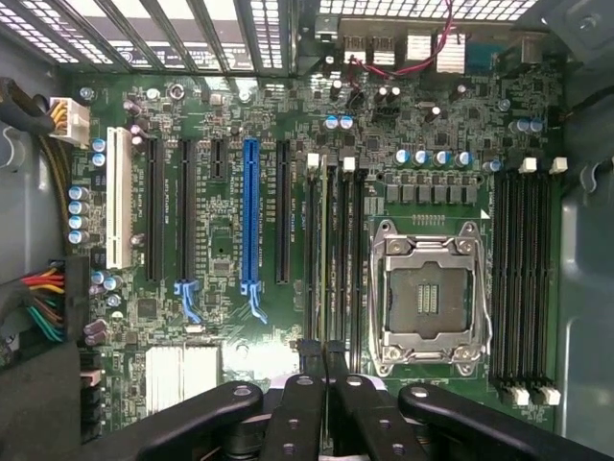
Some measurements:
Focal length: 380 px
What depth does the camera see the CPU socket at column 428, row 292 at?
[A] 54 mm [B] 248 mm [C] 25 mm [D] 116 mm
[B]

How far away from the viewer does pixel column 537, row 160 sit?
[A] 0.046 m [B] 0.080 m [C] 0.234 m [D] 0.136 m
[C]

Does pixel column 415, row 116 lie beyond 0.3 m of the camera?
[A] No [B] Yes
[A]

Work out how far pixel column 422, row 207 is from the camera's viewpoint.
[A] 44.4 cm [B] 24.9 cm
[B]

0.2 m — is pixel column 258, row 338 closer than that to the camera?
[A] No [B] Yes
[A]

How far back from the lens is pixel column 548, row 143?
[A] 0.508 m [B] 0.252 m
[B]

